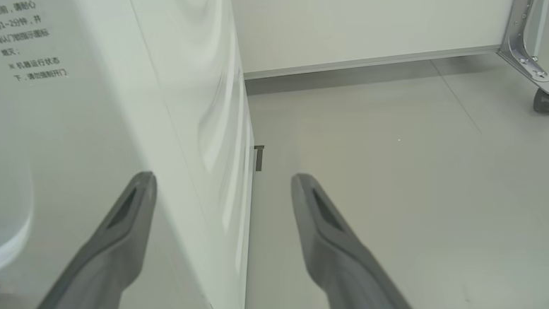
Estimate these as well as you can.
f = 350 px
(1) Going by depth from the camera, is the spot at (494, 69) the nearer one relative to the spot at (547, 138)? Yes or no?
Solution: No.
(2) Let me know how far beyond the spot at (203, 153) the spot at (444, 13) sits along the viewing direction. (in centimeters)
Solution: 45.6 cm.
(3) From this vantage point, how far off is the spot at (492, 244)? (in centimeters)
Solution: 55.0 cm.
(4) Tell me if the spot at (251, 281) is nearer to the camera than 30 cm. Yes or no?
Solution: No.
